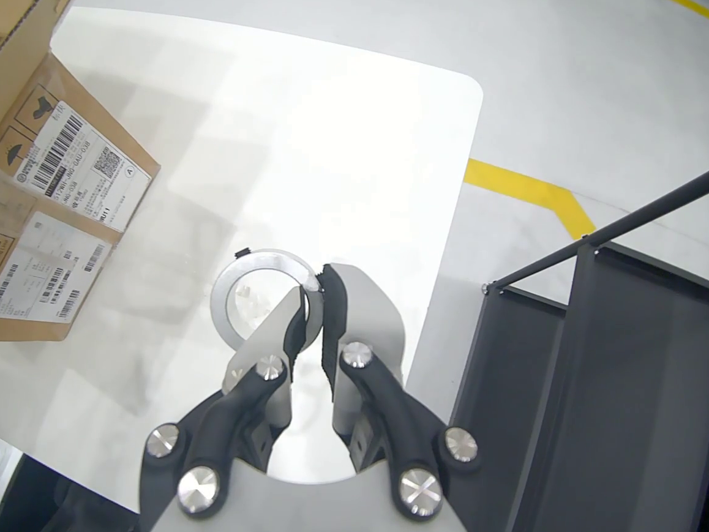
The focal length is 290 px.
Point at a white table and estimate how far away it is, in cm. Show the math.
Location: (307, 130)
Edge pixels: (133, 503), (266, 31)
Size in pixels = sqrt((266 - 133)^2 + (503 - 31)^2) = 490 px
Real size: about 58.1 cm
Distance from the camera = focal length * real size / size in pixels = 290 * 58.1 / 490 = 34.4 cm
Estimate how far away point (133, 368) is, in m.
0.31
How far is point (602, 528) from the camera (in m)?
0.42
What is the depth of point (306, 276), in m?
0.13
